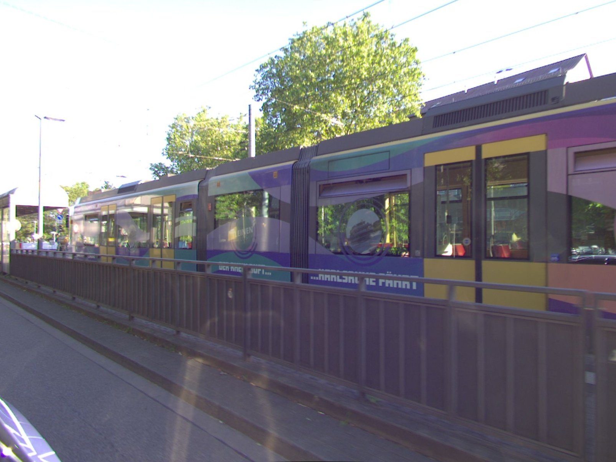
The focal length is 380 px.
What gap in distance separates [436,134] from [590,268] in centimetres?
244

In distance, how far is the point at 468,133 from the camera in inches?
193

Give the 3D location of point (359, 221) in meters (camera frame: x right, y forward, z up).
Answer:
(0.82, 6.15, 0.14)

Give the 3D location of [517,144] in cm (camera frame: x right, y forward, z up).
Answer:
(250, 449, 99)

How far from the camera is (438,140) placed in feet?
17.0

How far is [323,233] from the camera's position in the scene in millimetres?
6611

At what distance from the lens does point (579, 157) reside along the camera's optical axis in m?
4.15

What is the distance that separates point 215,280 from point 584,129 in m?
7.47

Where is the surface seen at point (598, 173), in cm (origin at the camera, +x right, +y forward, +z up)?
(305, 394, 59)

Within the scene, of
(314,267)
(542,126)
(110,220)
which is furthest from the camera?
(110,220)

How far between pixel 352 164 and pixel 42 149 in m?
9.03

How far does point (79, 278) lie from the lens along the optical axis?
7466 mm

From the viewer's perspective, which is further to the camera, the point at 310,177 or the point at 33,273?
the point at 33,273

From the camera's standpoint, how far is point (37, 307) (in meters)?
7.67

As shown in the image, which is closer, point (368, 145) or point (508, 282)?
point (508, 282)

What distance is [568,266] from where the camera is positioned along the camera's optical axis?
4096mm

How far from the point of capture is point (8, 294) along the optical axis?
963 cm

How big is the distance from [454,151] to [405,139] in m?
0.77

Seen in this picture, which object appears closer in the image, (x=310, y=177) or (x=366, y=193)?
(x=366, y=193)

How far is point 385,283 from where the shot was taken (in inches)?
224

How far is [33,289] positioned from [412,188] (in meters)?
9.35

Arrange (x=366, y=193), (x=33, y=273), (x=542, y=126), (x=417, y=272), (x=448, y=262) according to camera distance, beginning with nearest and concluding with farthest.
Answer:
(x=542, y=126)
(x=448, y=262)
(x=417, y=272)
(x=366, y=193)
(x=33, y=273)

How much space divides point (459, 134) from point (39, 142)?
10.8 meters
